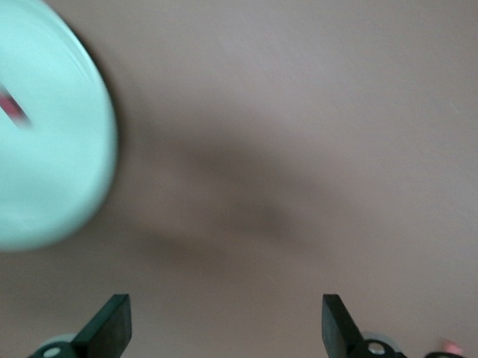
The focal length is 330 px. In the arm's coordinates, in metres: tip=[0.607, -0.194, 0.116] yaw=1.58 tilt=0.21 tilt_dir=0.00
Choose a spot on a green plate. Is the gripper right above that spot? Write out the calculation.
Green plate: at (37, 141)
Going straight down, the gripper lands at: (235, 209)
Error right in the image ≈ -0.158 m
Error up in the image ≈ 0.063 m
Image right, in the arm's axes = (cos(yaw), sin(yaw)) = (cos(1.58), sin(1.58)) = (-0.009, 1.000)
Image up, in the arm's axes = (-sin(yaw), cos(yaw)) = (-1.000, -0.009)
Move = error right × image right + error up × image up = -0.158 × (-0.009, 1.000) + 0.063 × (-1.000, -0.009) = (-0.062, -0.159) m
New position = tip + move = (0.607, -0.194) + (-0.062, -0.159) = (0.545, -0.353) m
Distance to move = √((-0.062)² + (-0.159)²) = 0.171 m
Lined up (within 0.02 m)? 0.171 ≥ 0.02, so no
